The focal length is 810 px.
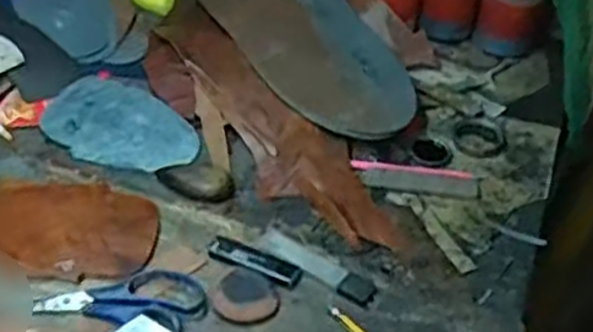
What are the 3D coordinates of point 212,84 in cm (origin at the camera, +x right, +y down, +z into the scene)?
(-9.0, -8.7, 86.6)

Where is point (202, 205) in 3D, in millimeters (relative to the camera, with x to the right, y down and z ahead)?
(-89, 38, 769)

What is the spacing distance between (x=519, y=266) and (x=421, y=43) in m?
0.32

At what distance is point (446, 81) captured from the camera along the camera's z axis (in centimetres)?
94.4

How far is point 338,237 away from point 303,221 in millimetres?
36

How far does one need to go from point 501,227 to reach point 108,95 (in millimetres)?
426

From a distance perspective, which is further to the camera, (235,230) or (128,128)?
(128,128)

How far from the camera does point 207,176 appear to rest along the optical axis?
30.91 inches

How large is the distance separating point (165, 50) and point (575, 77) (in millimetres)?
461

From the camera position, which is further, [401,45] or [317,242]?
[401,45]

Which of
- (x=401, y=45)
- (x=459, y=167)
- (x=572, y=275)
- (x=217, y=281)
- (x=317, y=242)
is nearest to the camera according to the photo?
(x=217, y=281)

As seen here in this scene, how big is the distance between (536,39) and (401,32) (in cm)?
16.2

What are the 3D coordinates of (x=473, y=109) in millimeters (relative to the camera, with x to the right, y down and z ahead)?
(200, -64, 912)

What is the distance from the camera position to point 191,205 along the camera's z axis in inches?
30.11

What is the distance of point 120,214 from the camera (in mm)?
720

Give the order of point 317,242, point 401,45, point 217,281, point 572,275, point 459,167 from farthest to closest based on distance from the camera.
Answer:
point 572,275, point 401,45, point 459,167, point 317,242, point 217,281

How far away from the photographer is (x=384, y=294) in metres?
0.69

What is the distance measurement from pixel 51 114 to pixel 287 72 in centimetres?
25.1

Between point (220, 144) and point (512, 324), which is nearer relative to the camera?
point (512, 324)

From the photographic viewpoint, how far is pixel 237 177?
81.4cm

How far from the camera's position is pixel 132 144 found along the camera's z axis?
81.9 centimetres

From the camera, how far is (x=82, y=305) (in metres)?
0.66

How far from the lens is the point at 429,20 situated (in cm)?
99.4
